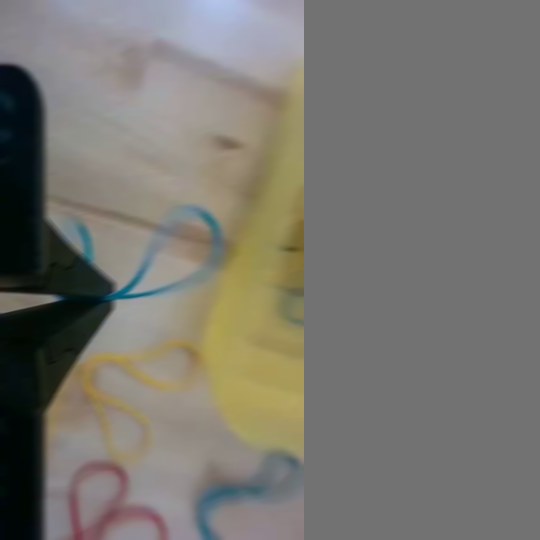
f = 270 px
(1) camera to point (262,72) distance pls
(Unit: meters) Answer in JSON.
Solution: {"estimate_m": 0.185}
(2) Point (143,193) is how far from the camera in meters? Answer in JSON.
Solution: {"estimate_m": 0.180}
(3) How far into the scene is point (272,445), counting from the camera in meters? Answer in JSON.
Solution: {"estimate_m": 0.198}
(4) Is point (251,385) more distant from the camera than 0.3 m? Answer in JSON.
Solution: {"estimate": false}
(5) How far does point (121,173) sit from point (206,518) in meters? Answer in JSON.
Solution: {"estimate_m": 0.249}
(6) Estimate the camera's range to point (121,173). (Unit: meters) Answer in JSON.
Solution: {"estimate_m": 0.178}
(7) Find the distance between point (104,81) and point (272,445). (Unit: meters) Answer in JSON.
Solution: {"estimate_m": 0.278}
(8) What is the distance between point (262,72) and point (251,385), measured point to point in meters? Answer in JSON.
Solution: {"estimate_m": 0.218}
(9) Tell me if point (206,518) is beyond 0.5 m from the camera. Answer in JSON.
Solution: {"estimate": false}
